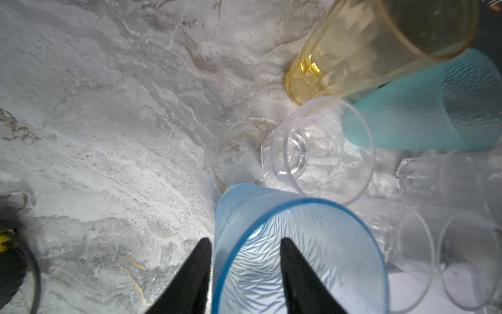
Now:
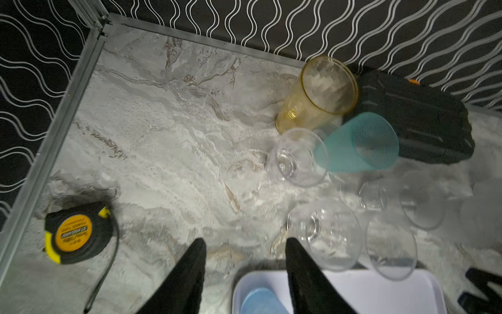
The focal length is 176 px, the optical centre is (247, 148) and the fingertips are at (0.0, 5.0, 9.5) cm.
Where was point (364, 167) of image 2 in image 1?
[449, 144]
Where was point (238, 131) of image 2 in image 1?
[230, 89]
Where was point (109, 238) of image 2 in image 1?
[20, 277]
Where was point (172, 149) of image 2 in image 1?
[122, 121]
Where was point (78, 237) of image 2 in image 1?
out of view
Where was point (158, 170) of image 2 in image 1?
[101, 158]
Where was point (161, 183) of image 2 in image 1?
[108, 179]
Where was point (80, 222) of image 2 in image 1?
out of view
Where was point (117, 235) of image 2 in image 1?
[34, 270]
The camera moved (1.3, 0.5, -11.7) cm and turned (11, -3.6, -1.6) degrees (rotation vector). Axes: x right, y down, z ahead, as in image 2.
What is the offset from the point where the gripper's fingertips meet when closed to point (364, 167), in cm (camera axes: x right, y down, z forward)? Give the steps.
In image 1: (449, 144)
Lens distortion: small
With the camera's turn undone = (449, 144) rotated by (-11, 3.6, 1.6) degrees = (480, 186)
Shift in x = 480 - 364 = 116 px
Pixels from centre = 480 - 247 = 233 px
Depth = (focal length * move right - pixels from centre * move ahead) / shift = (176 * 1.3 - 233 * (-11.7)) / 116 = (228.8 - (-2726.1)) / 116 = 2954.9 / 116 = 25.5 cm
Right of the camera ~ 17.1 cm
Down from the camera ~ 2.6 cm
Offset = (right, down, depth) - fingertips = (17.1, 2.6, 25.5) - (0.0, 5.0, 9.5) = (17.1, -2.4, 16.0) cm
Would the fingertips close on that exact spot? no
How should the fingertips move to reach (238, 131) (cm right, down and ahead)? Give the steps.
In image 1: (230, 89)
Lens distortion: small
With the camera's turn undone = (230, 89) rotated by (-11, 3.6, 1.6) degrees = (243, 125)
Shift in y = 125 - 131 = -6 px, too small to triangulate
Depth by eye ~ 34.3 cm
Right of the camera ~ -1.8 cm
Down from the camera ~ -3.1 cm
Offset = (right, down, depth) - fingertips = (-1.8, -3.1, 34.3) - (0.0, 5.0, 9.5) = (-1.8, -8.1, 24.8) cm
Would the fingertips close on that exact spot? no
